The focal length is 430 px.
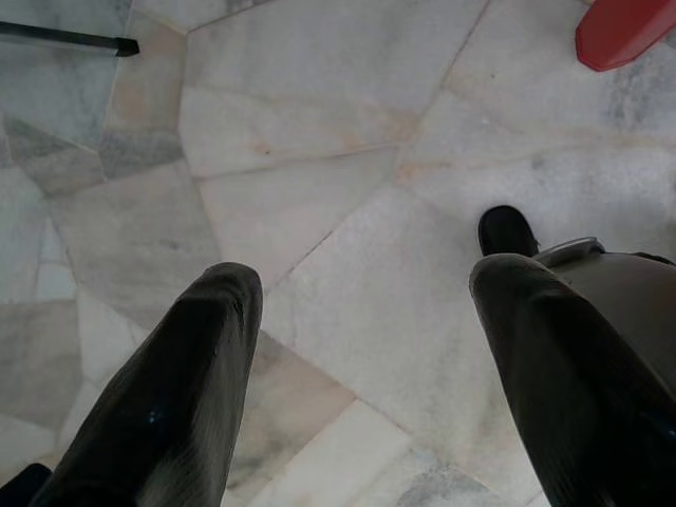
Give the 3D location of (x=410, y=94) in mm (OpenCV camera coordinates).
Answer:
(97, -231, 629)

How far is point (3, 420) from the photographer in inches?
36.77

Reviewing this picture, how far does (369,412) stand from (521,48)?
587 mm

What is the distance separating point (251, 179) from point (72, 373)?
0.565 meters

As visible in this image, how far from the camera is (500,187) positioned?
2.030ft

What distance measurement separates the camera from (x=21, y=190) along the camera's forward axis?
83.2 cm

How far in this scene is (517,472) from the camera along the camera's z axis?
653 mm

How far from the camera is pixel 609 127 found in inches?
22.99

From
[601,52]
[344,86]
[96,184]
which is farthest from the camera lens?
[96,184]

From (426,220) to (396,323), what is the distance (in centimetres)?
16.5

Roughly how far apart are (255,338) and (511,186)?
0.589 m

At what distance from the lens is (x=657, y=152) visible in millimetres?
576

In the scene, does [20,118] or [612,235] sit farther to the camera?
[20,118]

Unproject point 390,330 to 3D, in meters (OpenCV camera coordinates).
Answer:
(0.072, 0.120, 0.674)

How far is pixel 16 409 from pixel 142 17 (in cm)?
83.9

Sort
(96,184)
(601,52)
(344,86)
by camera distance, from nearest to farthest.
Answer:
(601,52) < (344,86) < (96,184)

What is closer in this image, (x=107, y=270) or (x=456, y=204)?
(x=456, y=204)

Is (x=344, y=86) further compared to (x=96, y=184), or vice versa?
(x=96, y=184)

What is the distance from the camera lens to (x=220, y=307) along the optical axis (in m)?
0.073

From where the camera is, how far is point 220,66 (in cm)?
68.9

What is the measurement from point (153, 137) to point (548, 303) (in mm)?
782

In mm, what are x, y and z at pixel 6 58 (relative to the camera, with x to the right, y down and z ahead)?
(-627, -362, 801)

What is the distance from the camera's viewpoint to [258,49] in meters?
0.671
